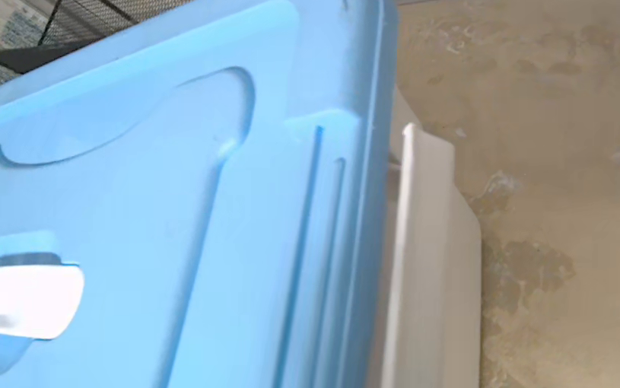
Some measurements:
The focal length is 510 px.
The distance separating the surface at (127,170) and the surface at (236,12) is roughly 3 inches.
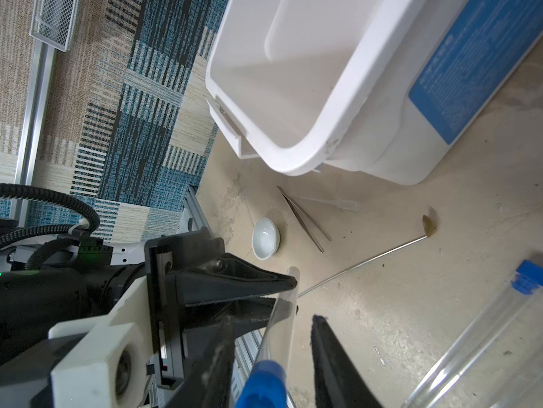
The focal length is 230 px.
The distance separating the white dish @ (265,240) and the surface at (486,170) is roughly 12 inches.
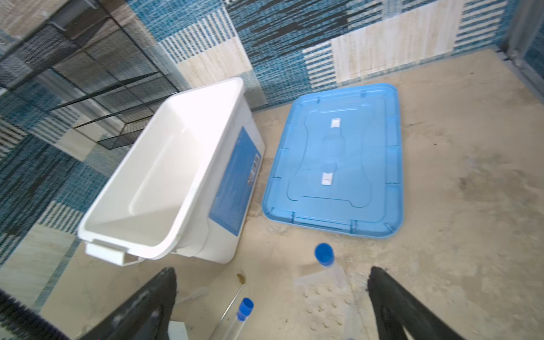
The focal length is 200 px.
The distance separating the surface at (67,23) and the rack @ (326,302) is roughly 31 inches.
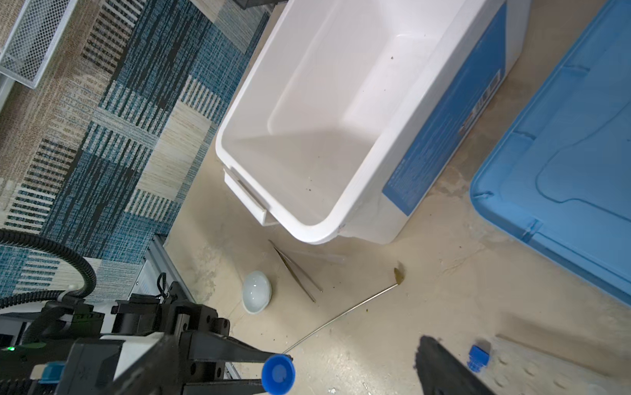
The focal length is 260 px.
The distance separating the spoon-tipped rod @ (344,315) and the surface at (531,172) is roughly 10 inches.
